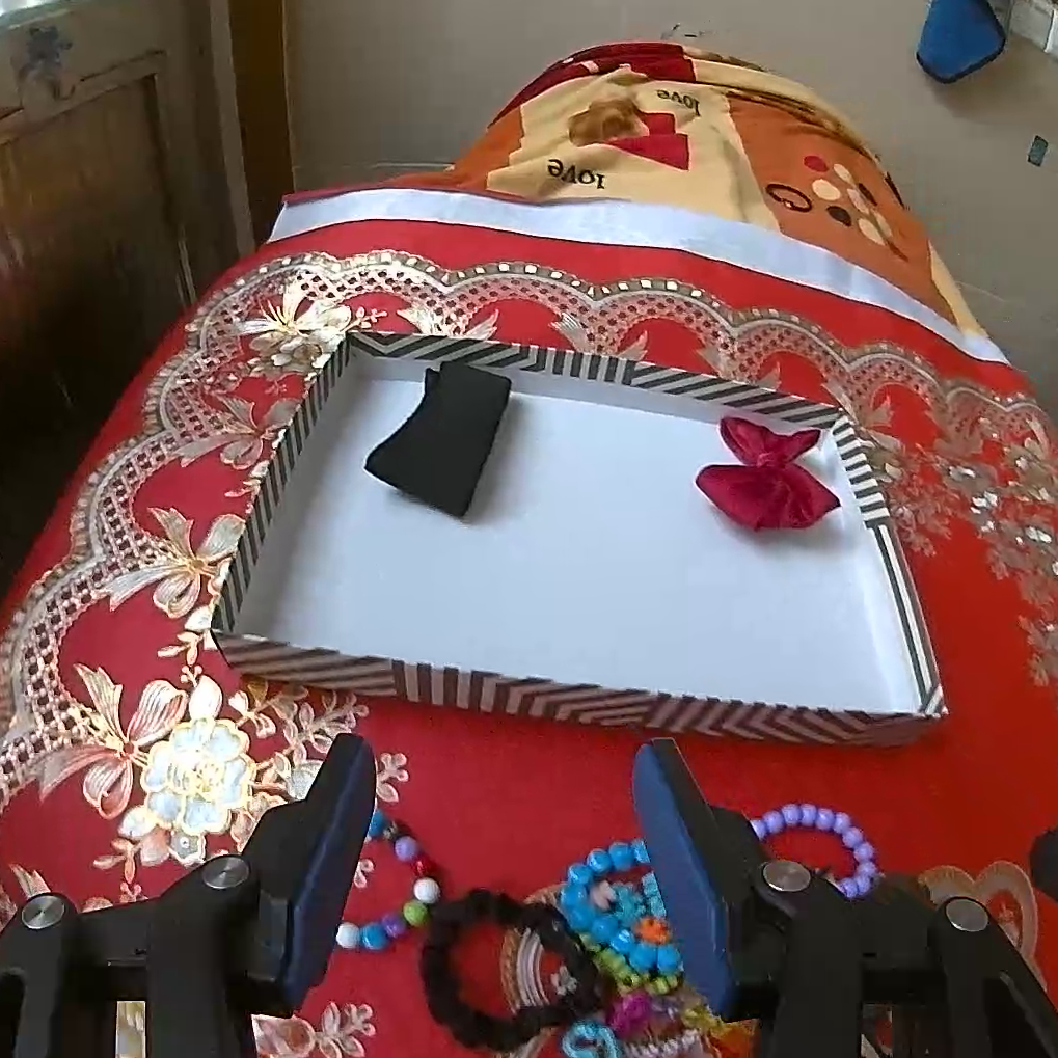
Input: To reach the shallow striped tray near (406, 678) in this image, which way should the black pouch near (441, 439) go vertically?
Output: Down.
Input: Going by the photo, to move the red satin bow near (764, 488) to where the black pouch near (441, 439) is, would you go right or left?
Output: Left.
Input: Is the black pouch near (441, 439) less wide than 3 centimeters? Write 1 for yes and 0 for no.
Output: 0
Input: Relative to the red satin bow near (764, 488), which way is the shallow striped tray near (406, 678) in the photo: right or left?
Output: Left.
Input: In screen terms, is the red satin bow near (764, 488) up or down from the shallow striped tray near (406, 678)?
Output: Up.
